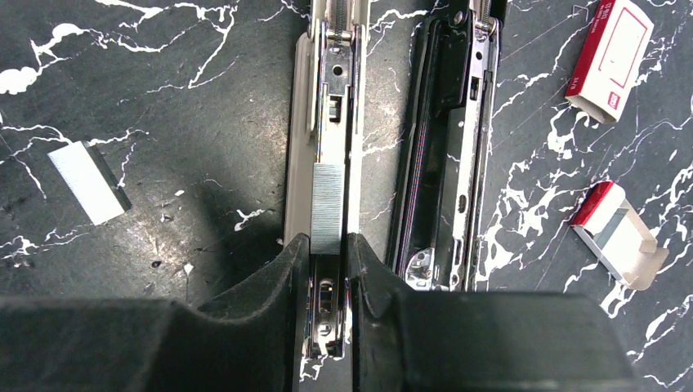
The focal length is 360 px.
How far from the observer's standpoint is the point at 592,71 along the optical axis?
0.214m

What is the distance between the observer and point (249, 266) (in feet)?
0.555

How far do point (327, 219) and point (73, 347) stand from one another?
112 mm

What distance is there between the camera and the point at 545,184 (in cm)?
22.5

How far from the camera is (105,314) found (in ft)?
0.108

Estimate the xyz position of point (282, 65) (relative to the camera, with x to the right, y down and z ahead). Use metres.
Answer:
(-0.030, -0.063, 0.165)

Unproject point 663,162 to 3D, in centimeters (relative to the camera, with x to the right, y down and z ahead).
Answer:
(23.6, -2.8, 26.1)

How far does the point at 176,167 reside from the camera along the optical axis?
0.155 meters

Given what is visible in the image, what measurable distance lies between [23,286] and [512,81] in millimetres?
260

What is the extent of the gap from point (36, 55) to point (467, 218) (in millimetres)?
194

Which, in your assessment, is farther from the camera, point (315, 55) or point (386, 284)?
point (315, 55)

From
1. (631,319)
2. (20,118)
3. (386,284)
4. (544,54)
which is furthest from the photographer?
(631,319)

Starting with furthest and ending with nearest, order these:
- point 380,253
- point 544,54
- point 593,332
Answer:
point 544,54 → point 380,253 → point 593,332

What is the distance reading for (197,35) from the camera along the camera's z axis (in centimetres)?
15.2

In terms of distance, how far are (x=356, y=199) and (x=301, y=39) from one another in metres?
0.078

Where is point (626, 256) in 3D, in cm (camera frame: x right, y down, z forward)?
(19.5, 3.9, 24.5)

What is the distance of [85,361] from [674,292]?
384mm

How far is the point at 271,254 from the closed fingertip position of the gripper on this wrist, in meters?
0.038

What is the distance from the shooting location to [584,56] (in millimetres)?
220

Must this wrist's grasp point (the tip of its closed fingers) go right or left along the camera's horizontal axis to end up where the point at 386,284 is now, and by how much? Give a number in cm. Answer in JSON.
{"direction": "right", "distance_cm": 1.8}

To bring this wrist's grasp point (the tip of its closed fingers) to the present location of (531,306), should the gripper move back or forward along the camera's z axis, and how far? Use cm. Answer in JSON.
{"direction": "back", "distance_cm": 11.6}

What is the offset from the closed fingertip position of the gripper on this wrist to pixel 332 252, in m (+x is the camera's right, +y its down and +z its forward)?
(0.002, 0.004, -0.007)

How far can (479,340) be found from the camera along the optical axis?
32 millimetres

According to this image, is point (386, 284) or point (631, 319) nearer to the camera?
point (386, 284)

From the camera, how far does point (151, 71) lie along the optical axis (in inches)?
5.82

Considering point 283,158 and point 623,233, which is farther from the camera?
point 623,233

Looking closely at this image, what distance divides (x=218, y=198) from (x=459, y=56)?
0.427 ft
